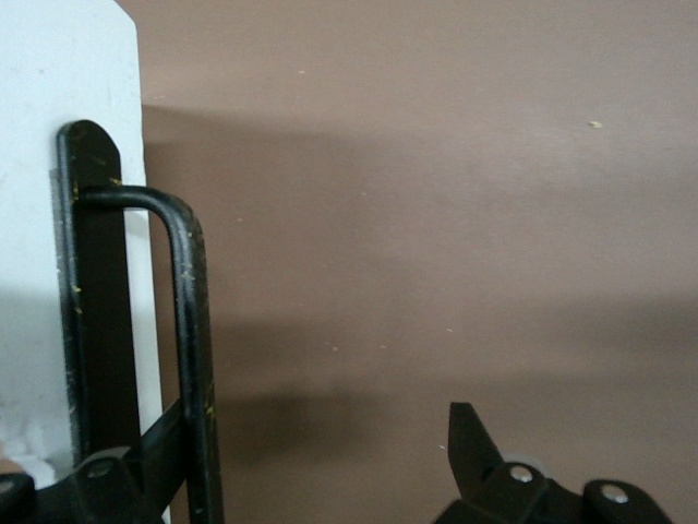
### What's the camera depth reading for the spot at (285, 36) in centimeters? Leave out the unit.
28.1

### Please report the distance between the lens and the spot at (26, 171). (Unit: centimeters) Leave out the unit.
12.8

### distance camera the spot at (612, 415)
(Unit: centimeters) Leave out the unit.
28.0

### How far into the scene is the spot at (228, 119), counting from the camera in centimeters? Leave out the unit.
28.3

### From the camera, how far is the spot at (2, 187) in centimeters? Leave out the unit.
12.2

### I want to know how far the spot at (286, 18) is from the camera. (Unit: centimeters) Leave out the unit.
28.0

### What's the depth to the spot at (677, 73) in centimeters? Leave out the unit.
27.3

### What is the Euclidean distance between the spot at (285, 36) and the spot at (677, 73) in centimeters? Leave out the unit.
25.8

